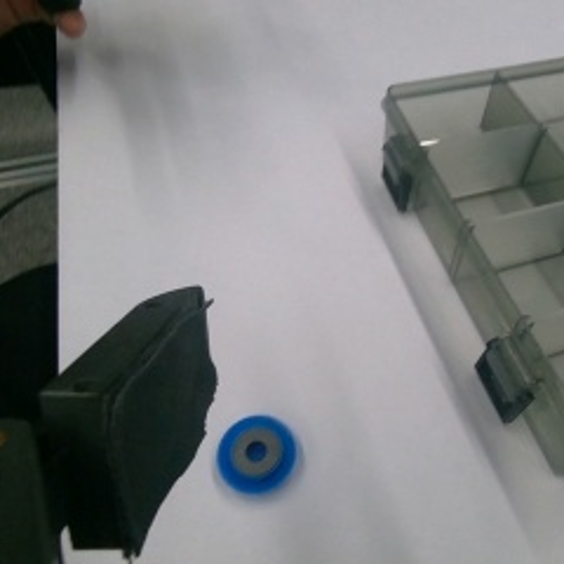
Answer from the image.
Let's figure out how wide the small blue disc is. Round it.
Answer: 1 in
